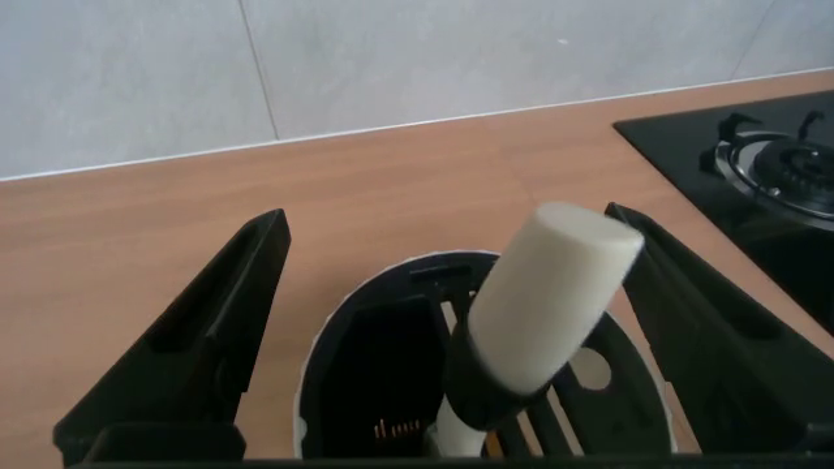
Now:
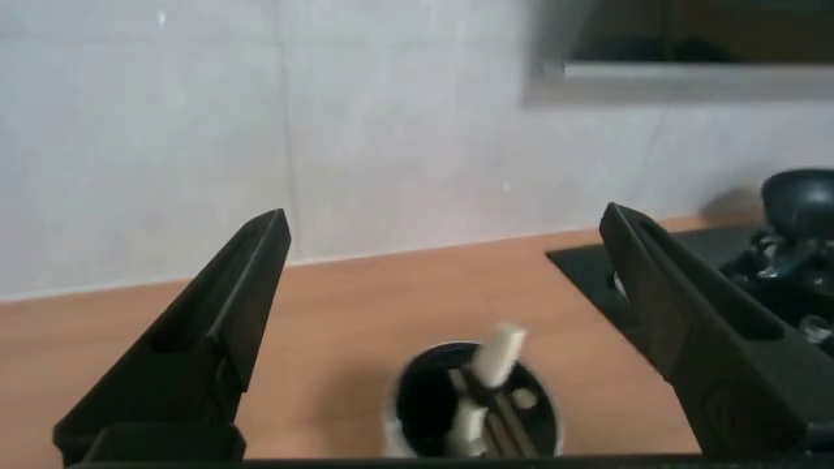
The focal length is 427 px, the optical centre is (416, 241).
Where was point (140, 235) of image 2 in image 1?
[48, 105]
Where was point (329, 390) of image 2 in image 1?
[291, 309]
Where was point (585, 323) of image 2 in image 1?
[670, 218]
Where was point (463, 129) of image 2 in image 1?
out of view
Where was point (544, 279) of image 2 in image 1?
[610, 158]
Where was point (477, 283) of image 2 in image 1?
[515, 164]
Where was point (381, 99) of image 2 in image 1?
out of view
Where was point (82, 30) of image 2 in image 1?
out of view
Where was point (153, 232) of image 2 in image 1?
[65, 101]
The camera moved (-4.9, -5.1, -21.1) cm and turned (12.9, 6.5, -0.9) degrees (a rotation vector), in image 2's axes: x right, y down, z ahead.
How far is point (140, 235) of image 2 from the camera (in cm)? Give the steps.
Match in image 1: (48, 105)
Lens distortion: small
Corrected for the turn = (48, 105) rotated by (-12.9, -6.5, 0.9) degrees = (-22, 190)
Shift in x = -22 − 140 = -162 px
Pixels from centre = -22 − 416 = -438 px
Depth = (focal length × move right − pixels from centre × move ahead) / shift = (427 × (-4.9) − (-438) × (-21.1)) / (-162) = (-2092.3 − 9241.8) / (-162) = -11334.1 / (-162) = 70.0 cm
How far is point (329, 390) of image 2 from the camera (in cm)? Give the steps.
Match in image 1: (291, 309)
Lens distortion: small
Corrected for the turn = (291, 309) rotated by (-12.9, -6.5, 0.9) degrees = (224, 416)
Shift in x = 224 − 329 = -105 px
Pixels from centre = 224 − 416 = -192 px
Depth = (focal length × move right − pixels from centre × move ahead) / shift = (427 × (-4.9) − (-192) × (-21.1)) / (-105) = (-2092.3 − 4051.2) / (-105) = -6143.5 / (-105) = 58.5 cm
